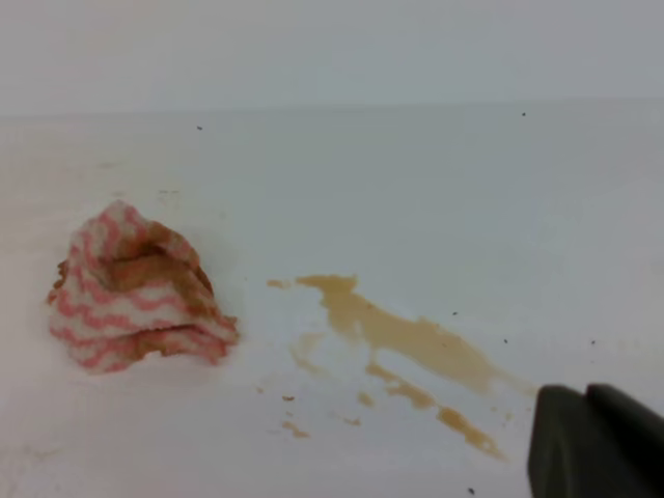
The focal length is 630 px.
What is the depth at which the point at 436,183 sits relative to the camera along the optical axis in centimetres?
56.9

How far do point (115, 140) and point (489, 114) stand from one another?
38.7 centimetres

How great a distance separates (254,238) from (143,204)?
97 millimetres

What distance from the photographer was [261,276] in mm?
446

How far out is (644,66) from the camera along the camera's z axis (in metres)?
0.727

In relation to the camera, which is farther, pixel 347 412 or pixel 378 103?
pixel 378 103

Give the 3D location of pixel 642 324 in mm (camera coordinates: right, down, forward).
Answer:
(226, 40, 446)

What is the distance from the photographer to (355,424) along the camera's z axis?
35.3 cm

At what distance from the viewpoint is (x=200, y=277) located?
1.342 feet

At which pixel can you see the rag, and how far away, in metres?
(129, 291), 0.363 metres

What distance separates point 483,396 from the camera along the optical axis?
37.8 centimetres

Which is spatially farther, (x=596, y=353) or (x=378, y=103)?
(x=378, y=103)

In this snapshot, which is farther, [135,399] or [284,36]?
[284,36]

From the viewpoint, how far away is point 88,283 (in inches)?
14.03

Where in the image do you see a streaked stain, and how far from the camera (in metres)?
(406, 336), 0.412 metres

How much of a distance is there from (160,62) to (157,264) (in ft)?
0.986

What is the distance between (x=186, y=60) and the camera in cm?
61.3

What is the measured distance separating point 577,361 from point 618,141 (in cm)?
35.1

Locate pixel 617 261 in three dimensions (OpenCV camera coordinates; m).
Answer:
(0.234, -0.004, 0.502)
